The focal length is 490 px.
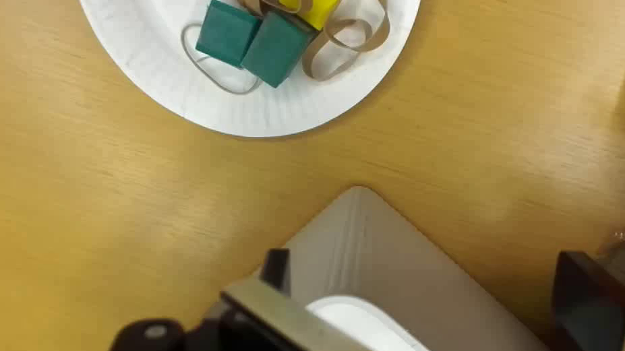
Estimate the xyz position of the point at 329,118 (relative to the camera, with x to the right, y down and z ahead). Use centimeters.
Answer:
(1.2, -4.0, 35.0)

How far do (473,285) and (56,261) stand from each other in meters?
0.36

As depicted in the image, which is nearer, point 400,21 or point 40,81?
point 400,21

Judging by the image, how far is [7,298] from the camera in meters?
0.48

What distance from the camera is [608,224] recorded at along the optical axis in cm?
35.9

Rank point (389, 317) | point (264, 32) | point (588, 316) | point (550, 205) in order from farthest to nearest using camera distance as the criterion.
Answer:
point (550, 205)
point (264, 32)
point (389, 317)
point (588, 316)

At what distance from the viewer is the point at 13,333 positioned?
19.54 inches

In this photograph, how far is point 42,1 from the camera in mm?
360

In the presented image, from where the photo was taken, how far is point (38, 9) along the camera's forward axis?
1.191 feet

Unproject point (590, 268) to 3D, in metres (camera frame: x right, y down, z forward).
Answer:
(0.082, 0.027, 0.142)

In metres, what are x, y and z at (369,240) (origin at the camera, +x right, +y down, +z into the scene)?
(0.035, 0.040, 0.300)

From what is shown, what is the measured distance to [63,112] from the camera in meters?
0.39

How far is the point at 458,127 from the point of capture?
348 mm

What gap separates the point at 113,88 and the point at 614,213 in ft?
1.25

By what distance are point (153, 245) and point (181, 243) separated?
1.01 inches

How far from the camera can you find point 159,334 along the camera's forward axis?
102 millimetres

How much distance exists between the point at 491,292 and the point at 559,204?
0.302 ft

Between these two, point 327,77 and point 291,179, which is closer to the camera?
point 327,77

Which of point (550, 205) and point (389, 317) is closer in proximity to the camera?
point (389, 317)

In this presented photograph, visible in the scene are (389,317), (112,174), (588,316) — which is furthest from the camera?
(112,174)

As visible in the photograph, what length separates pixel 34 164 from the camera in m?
0.41

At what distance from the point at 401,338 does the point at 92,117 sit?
292 millimetres

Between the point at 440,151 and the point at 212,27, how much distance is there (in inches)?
6.97
